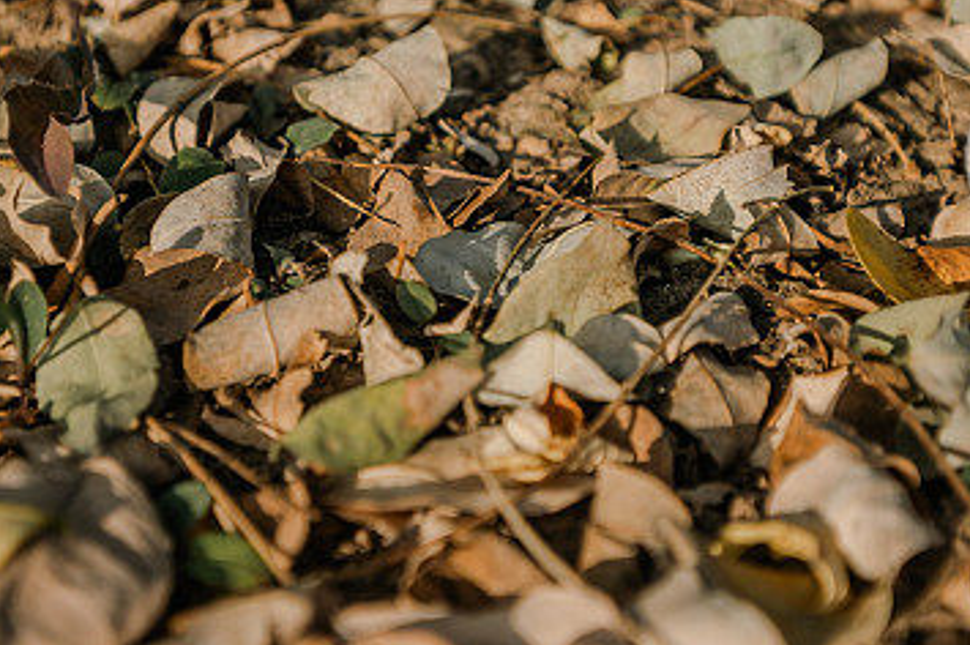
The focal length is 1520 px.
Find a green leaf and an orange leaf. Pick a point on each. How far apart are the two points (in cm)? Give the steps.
Green leaf: at (381, 416), depth ≈ 28.9 cm
Orange leaf: at (960, 271), depth ≈ 32.4 cm
Gap in the image plane ≈ 12.4 cm
Depth gap = 32.4 - 28.9 = 3.5 cm
Total distance = sqrt(gap in the image plane^2 + depth gap^2) = sqrt(12.4^2 + 3.5^2) = 12.9 cm
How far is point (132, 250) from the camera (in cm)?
32.7
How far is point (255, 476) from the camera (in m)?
0.293
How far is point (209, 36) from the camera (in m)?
0.376
